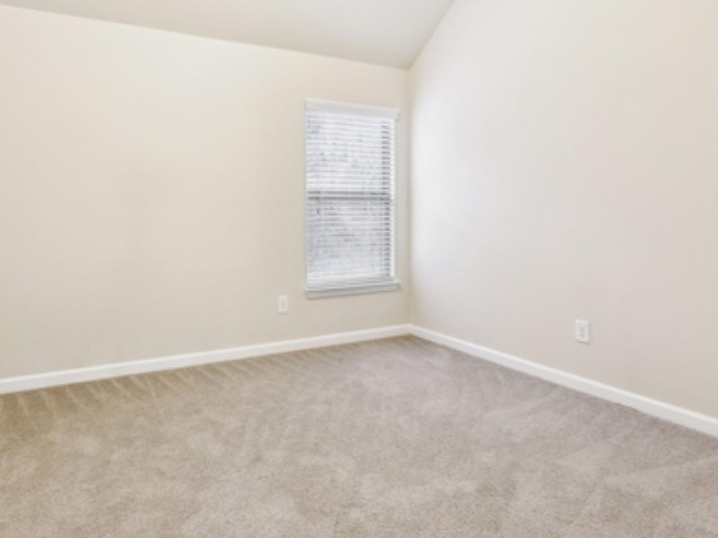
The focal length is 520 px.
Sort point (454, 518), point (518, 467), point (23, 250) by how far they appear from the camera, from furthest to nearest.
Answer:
1. point (23, 250)
2. point (518, 467)
3. point (454, 518)

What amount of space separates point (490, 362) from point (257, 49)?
277 cm

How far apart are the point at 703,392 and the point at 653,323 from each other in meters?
0.38

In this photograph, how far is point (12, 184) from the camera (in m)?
2.80

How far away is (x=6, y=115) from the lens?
2.74 meters

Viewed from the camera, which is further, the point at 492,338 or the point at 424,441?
the point at 492,338

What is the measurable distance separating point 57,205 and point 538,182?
301cm

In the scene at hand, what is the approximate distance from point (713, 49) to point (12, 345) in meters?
4.01

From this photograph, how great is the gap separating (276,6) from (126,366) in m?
2.62

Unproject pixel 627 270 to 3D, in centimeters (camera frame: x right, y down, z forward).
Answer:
(143, -1, 309)

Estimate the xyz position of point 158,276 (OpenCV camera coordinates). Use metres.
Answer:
(-1.36, 0.05, 3.37)

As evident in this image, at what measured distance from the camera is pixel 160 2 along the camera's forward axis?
304cm

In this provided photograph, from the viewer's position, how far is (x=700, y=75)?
8.81 ft

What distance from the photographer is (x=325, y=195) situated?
4112 mm

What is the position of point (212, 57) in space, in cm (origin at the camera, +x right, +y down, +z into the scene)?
(-103, -148, 343)

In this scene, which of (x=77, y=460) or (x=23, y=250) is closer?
(x=77, y=460)

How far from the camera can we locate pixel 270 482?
6.81 feet

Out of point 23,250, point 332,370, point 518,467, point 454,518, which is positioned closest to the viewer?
point 454,518

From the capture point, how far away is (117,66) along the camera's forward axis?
121 inches

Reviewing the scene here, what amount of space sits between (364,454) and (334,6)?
295cm

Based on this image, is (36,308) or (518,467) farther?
(36,308)

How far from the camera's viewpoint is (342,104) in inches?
159

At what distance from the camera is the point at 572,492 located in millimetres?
2160
